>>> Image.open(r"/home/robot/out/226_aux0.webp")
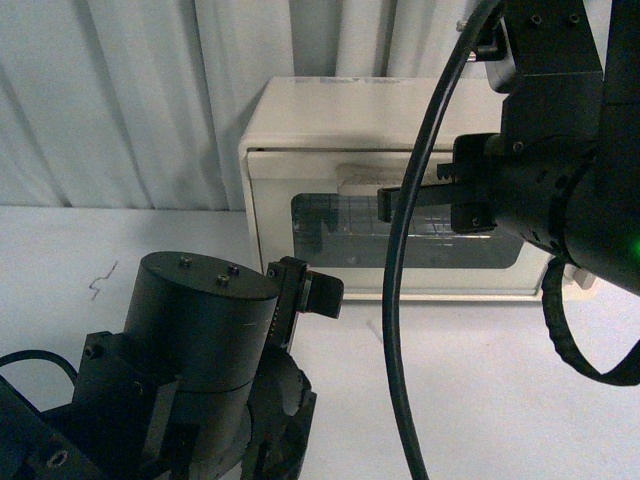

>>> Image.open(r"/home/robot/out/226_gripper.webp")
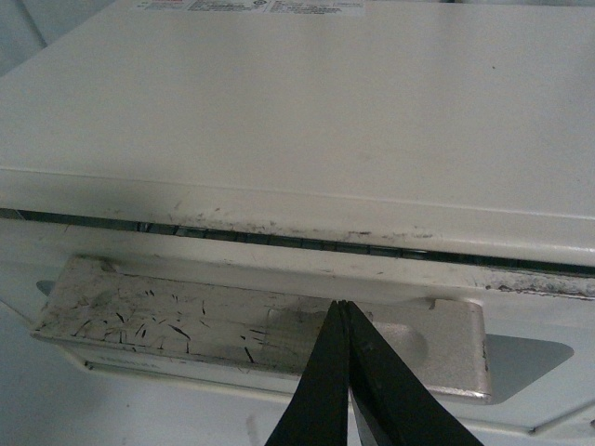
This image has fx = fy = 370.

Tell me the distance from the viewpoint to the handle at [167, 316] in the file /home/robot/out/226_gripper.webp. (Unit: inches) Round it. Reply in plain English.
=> The handle at [167, 316] in the file /home/robot/out/226_gripper.webp is at a depth of 4 inches.
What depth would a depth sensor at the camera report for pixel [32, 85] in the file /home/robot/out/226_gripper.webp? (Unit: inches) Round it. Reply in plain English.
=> Relative to the camera, pixel [32, 85] in the file /home/robot/out/226_gripper.webp sits at a depth of 6 inches.
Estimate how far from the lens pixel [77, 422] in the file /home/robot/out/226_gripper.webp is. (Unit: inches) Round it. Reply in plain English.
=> In camera coordinates, pixel [77, 422] in the file /home/robot/out/226_gripper.webp has a depth of 10 inches.
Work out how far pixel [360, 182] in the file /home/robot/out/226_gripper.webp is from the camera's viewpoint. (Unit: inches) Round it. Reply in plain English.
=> The estimated depth of pixel [360, 182] in the file /home/robot/out/226_gripper.webp from the camera is 4 inches.
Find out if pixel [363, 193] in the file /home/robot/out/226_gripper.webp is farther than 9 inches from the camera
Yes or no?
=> No.
